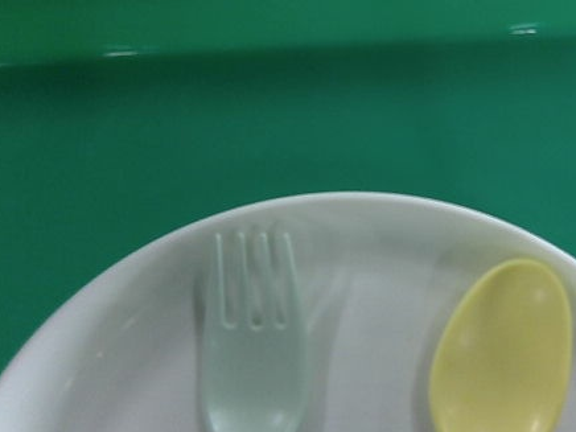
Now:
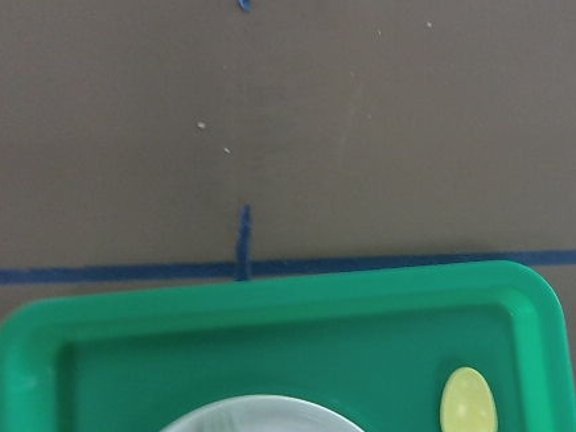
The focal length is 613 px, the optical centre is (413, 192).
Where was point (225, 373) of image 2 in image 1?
[271, 158]
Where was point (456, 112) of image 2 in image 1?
out of view
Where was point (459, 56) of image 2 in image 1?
out of view
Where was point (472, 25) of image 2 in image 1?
out of view
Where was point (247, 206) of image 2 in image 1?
out of view
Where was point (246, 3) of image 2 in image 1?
out of view
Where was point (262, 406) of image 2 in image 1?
[364, 228]
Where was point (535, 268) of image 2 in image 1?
out of view
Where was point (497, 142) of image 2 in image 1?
out of view
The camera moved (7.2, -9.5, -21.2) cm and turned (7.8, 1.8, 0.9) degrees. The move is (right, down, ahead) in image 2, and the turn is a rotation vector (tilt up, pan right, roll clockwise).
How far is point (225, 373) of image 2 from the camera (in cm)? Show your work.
Match in image 1: (271, 158)
Lens distortion: small
With the camera's turn undone = (271, 158) rotated by (-7.8, -1.8, -0.9) degrees = (250, 244)
Shift in y = 244 - 373 = -129 px
Pixels from centre = 244 - 192 = 52 px
Depth = (focal length · move down - pixels from centre · move ahead) / shift = (613 · (-9.5) - 52 · (-21.2)) / (-129) = (-5823.5 - (-1102.4)) / (-129) = -4721.1 / (-129) = 36.6 cm
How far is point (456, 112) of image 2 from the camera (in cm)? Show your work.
Match in image 1: out of view, so can't triangulate
Depth by eye ≈ 41.1 cm
